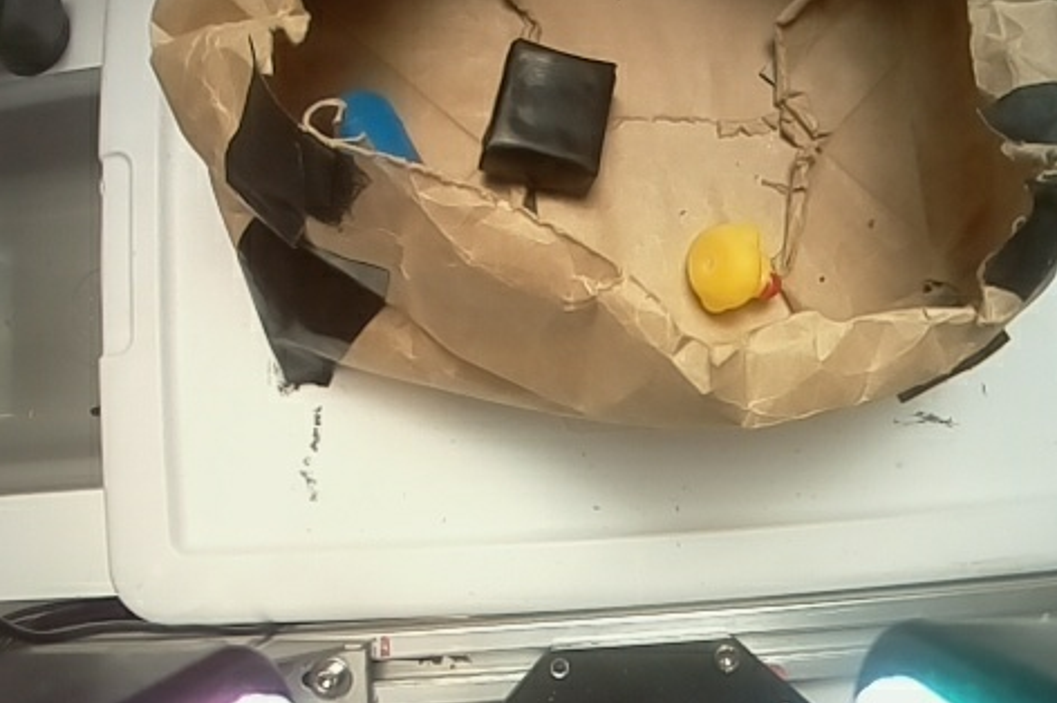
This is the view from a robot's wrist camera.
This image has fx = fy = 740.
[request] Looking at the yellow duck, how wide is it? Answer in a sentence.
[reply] The estimated width of the yellow duck is 1.2 inches.
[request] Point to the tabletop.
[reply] <547, 511>
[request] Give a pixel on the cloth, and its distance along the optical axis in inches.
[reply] I don't see the cloth anywhere in the frame.
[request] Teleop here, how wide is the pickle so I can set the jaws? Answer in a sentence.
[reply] This photo doesn't show any pickle.
